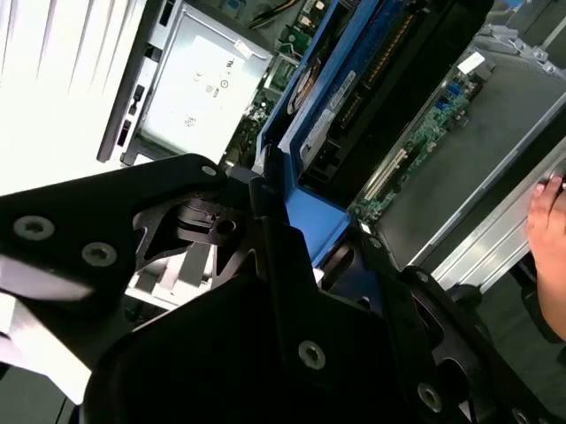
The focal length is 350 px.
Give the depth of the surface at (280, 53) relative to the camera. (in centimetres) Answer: 39.6 centimetres
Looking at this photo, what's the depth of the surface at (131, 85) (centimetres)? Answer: 28.8 centimetres
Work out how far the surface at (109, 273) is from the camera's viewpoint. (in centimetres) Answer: 6.4 centimetres
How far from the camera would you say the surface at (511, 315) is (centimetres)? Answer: 171.6 centimetres
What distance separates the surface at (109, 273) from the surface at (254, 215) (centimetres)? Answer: 4.7 centimetres
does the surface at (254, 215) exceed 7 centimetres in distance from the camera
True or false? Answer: true
